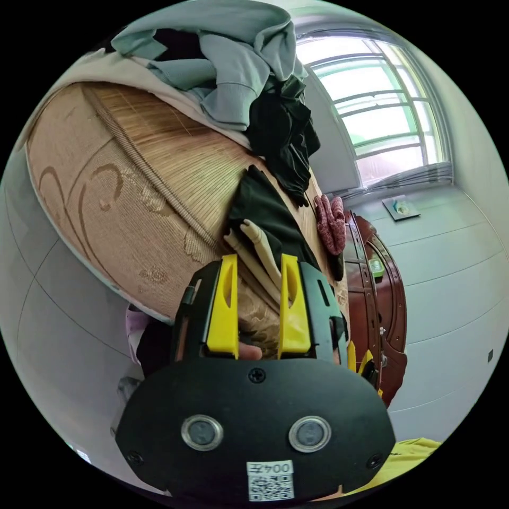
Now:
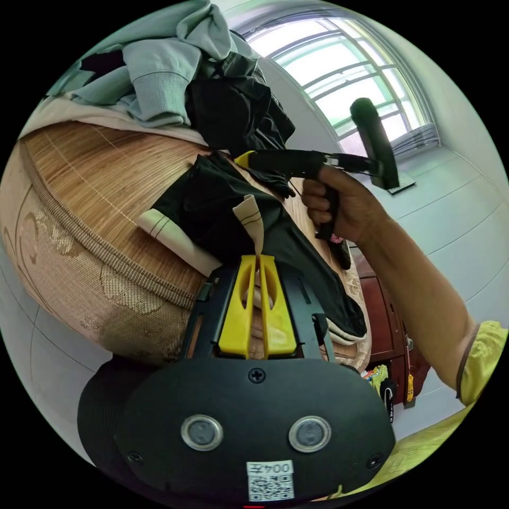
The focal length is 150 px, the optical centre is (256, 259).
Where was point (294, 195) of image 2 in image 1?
[307, 205]
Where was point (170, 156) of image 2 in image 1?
[227, 155]
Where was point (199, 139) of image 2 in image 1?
[247, 144]
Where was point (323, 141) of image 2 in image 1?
[341, 157]
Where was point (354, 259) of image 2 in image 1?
[347, 273]
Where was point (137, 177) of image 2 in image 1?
[209, 168]
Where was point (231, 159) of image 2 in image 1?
[265, 165]
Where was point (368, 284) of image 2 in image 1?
[355, 298]
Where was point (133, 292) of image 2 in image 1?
[206, 253]
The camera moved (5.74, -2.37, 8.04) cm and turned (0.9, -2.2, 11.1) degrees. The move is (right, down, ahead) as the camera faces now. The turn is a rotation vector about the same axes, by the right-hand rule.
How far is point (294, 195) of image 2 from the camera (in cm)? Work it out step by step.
Match in image 1: (307, 205)
Lens distortion: small
Without the rotation = (307, 205) rotated by (-0.9, 2.2, -11.1) degrees = (302, 198)
Disparity in x = 302 - 294 = 8 px, too small to triangulate
Depth by eye: about 53.8 cm
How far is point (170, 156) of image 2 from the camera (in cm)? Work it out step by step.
Match in image 1: (227, 155)
Lens distortion: too large to triangulate
Depth by eye: about 19.6 cm
